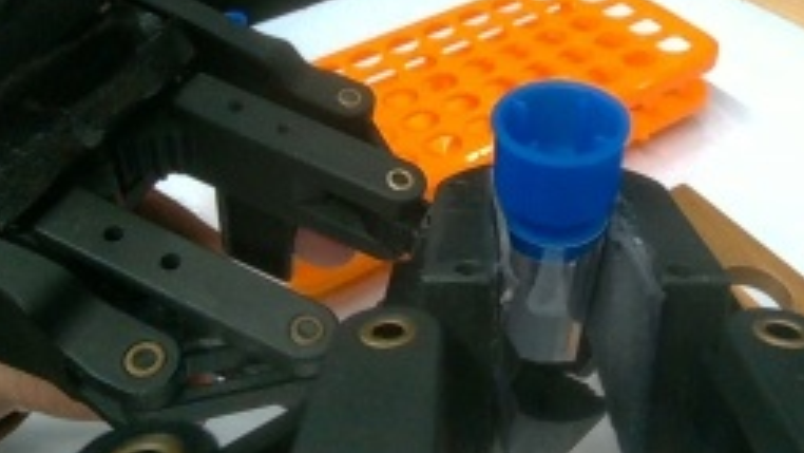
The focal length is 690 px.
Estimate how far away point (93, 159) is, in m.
0.125
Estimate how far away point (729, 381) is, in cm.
6.5
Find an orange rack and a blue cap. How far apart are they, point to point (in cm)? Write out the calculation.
Orange rack: pixel (565, 26), depth ~ 37.4 cm
Blue cap: pixel (558, 118), depth ~ 7.4 cm
Gap across the image ~ 8.9 cm
Depth gap = 37.4 - 7.4 = 30.0 cm
Distance = sqrt(gap across the image**2 + depth gap**2) = sqrt(8.9**2 + 30.0**2) = 31.3 cm
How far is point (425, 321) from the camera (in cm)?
6.9
